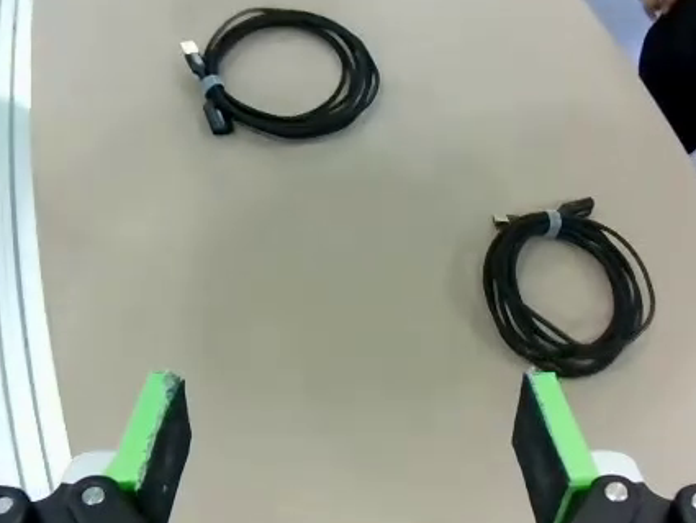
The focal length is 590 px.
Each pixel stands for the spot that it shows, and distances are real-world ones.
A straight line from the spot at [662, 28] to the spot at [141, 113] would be 781 mm long.
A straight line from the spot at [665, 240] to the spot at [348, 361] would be 305 mm long.
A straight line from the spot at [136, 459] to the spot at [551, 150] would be 476 mm long.
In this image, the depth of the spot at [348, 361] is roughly 416 mm.
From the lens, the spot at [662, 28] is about 797 mm away.
